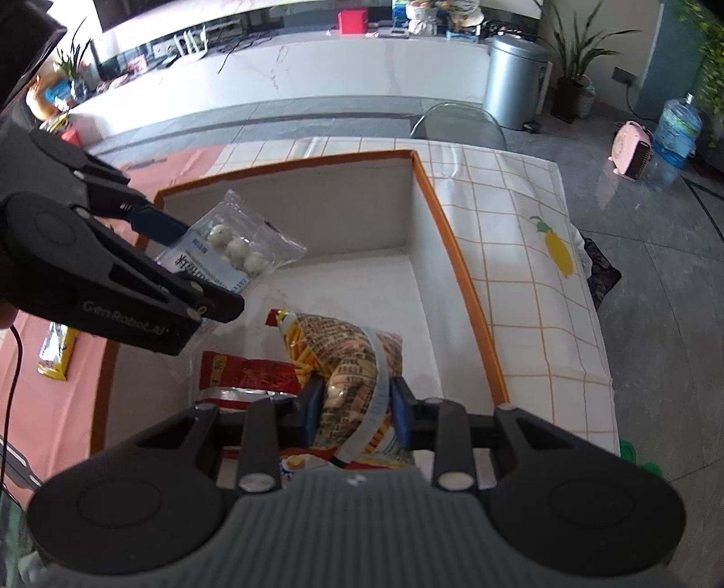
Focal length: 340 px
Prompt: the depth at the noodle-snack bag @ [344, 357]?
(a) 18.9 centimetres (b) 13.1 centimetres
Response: (b)

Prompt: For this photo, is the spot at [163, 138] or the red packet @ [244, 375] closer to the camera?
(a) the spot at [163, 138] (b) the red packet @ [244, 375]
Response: (b)

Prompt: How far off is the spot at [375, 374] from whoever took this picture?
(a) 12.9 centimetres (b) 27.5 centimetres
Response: (a)

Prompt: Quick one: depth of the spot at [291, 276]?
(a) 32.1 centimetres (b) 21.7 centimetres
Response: (a)

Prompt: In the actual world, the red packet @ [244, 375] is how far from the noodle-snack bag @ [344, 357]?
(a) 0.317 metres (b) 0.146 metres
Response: (b)

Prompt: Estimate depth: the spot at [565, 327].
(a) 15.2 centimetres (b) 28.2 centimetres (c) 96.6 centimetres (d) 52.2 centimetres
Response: (b)

